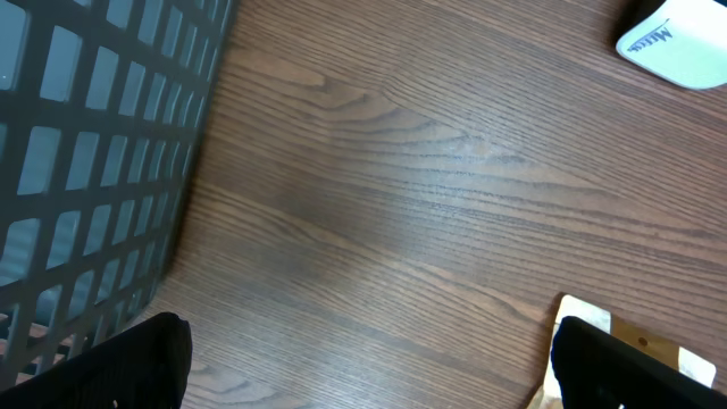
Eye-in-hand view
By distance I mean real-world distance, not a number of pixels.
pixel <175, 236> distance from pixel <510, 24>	34.0 cm
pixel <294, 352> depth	34.0 cm
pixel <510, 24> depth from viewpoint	31.2 cm
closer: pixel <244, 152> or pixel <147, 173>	Pixel <147, 173>
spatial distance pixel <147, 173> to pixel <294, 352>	20.7 cm
